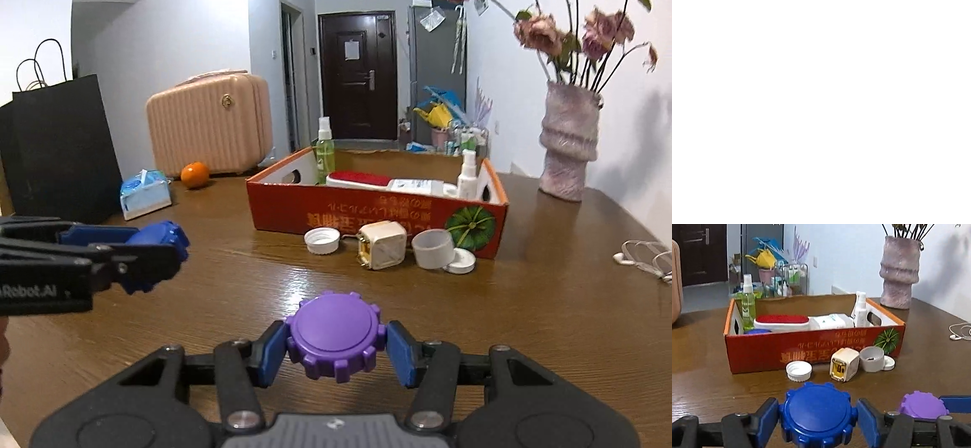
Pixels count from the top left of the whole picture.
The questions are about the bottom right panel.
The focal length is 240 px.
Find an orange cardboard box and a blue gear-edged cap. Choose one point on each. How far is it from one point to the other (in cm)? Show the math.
Orange cardboard box: at (813, 349), depth ≈ 40.2 cm
Blue gear-edged cap: at (818, 418), depth ≈ 13.3 cm
Offset in the image plane ≈ 3.5 cm
Depth offset = 40.2 - 13.3 = 26.9 cm
Straight-line distance = sqrt(offset in the image plane^2 + depth offset^2) = sqrt(3.5^2 + 26.9^2) = 27.1 cm
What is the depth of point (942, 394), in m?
0.35
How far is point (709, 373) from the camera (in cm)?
38.4
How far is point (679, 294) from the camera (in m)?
0.55
